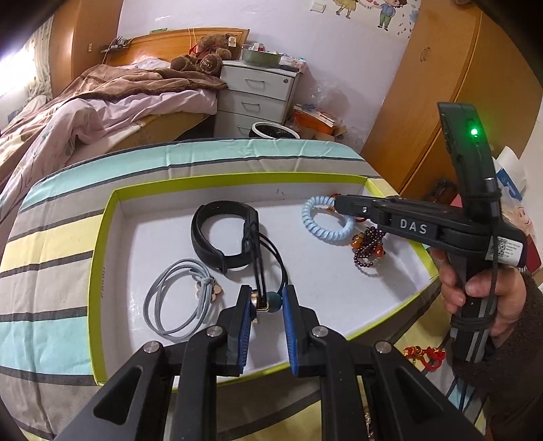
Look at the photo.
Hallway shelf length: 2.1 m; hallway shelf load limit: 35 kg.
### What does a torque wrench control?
How tightly a fastener is turned.

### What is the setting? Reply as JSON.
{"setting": "bedroom", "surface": "striped cloth"}

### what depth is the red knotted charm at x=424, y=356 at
5.2 in.

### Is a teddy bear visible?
Yes, in the background.

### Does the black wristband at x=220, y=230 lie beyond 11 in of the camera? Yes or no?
no

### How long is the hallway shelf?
The hallway shelf is 2.1 m long.

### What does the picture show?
A black gripper reaches into a shallow tray of bands and cord loops on a striped cloth, while a hand holds another black device at the right.

